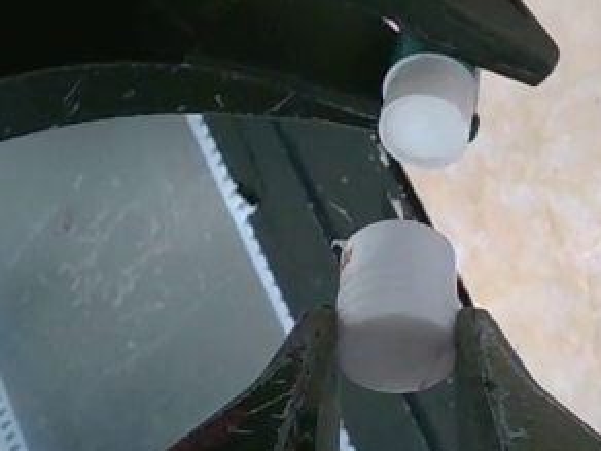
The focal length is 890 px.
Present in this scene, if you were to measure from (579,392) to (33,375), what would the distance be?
49.4cm

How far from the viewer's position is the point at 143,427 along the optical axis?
68.4cm

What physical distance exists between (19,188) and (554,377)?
0.486m

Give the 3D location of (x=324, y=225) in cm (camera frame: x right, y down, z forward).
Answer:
(1.6, 0.0, 53.9)

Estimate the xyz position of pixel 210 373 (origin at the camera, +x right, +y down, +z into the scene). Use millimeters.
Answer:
(-58, 101, 626)

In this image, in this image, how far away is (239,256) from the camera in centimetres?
59.1

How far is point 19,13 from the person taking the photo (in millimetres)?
146

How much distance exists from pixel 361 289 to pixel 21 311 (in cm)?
68.6

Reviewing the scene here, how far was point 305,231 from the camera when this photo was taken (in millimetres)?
547

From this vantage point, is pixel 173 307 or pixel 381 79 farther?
pixel 173 307

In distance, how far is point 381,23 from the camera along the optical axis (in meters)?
0.202

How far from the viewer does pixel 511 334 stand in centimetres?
46.3

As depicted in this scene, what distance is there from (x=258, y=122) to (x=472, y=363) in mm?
458

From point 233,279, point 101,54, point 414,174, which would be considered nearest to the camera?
point 101,54

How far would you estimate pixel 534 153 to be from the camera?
1.444 ft

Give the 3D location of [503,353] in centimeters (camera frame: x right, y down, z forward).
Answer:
(2.7, 1.7, 11.7)

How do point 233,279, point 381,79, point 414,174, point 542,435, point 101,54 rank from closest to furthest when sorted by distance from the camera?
point 542,435 < point 101,54 < point 381,79 < point 414,174 < point 233,279

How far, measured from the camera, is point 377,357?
0.446ft

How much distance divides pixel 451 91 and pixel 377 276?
48mm

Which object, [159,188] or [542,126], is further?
[159,188]

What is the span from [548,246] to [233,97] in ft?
0.992

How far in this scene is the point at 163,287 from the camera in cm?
65.0

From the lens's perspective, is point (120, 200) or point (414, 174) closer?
point (414, 174)
